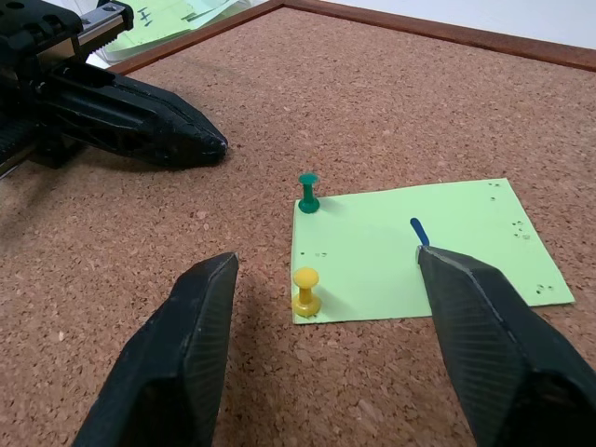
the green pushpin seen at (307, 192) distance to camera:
0.127 meters
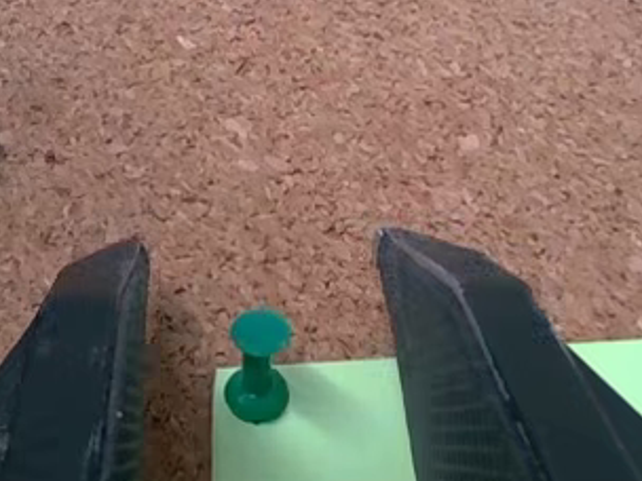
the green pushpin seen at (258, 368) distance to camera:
0.097 meters
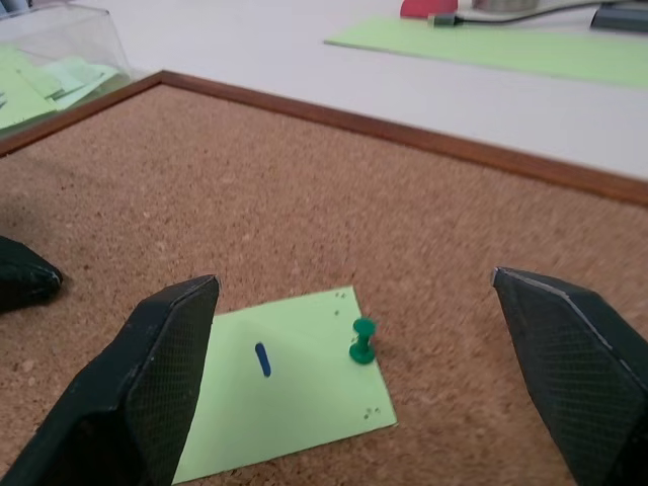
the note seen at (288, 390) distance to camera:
0.115 meters
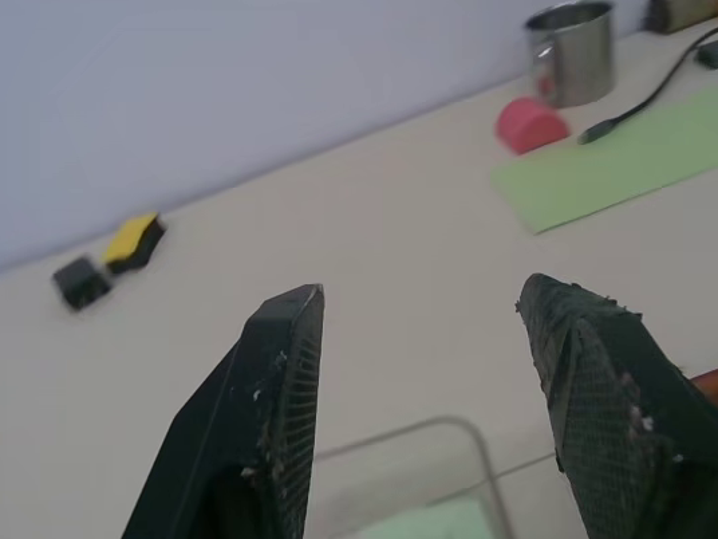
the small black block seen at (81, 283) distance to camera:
0.498 meters
